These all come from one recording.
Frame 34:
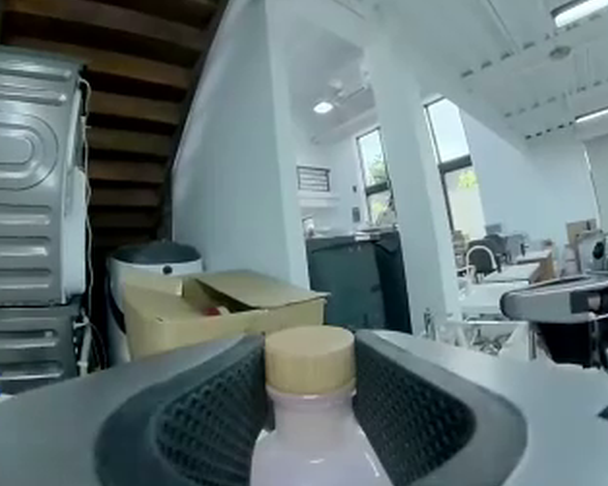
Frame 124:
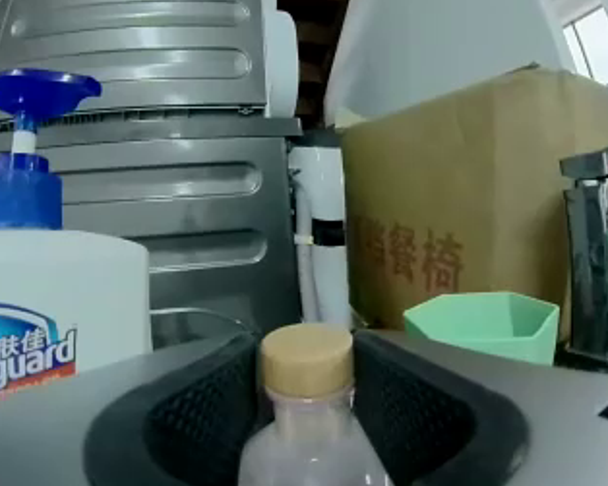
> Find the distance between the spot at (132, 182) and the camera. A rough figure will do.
Approx. 0.4 metres.
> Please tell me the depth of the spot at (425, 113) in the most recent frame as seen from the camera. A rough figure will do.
Approx. 0.4 metres.
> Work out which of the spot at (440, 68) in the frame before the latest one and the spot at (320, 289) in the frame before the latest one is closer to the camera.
The spot at (320, 289) in the frame before the latest one.
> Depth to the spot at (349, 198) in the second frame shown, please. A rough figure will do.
Approx. 0.6 metres.
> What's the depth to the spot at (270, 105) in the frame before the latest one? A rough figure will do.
Approx. 1.3 metres.
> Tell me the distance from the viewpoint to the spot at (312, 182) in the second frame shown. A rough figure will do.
Approx. 1.1 metres.
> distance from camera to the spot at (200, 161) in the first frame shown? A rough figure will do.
Approx. 2.0 metres.
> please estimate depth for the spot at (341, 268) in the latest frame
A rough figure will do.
Approx. 1.1 metres.
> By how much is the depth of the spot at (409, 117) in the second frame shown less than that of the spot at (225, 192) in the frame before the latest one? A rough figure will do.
1.2 metres.
